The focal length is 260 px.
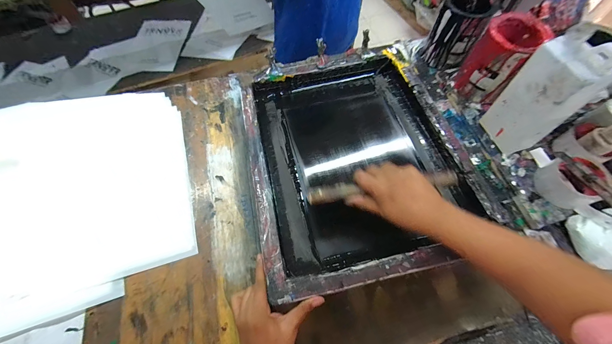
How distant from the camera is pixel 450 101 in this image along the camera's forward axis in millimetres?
609

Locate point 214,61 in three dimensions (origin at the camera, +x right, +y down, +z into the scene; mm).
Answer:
(-426, -511, 1188)

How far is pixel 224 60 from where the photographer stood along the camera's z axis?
3.894ft

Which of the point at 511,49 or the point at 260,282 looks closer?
the point at 260,282

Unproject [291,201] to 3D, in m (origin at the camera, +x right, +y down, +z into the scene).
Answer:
(-0.028, 0.056, 0.489)

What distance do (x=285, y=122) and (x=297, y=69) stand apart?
0.148 meters

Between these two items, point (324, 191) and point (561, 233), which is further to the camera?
point (561, 233)

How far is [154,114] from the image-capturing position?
0.606 metres

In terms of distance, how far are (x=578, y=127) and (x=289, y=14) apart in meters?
0.755

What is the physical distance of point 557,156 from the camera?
0.488 meters

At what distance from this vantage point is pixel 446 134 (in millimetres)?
512

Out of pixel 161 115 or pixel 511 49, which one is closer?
pixel 511 49

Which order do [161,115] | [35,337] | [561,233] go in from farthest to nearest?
1. [161,115]
2. [561,233]
3. [35,337]

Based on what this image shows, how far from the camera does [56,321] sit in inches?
17.14

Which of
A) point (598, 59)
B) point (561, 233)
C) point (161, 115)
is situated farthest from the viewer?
point (161, 115)

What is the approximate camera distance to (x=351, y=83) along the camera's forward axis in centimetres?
64.7

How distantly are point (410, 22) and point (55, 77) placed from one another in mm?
2257

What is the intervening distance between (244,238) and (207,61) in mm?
1010

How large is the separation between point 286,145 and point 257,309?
1.051 feet

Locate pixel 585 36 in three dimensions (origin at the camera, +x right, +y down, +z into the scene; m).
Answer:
(0.412, -0.200, 0.378)

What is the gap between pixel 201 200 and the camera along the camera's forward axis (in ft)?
1.723

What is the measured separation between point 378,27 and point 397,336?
7.325 ft

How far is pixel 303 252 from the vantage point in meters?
0.441
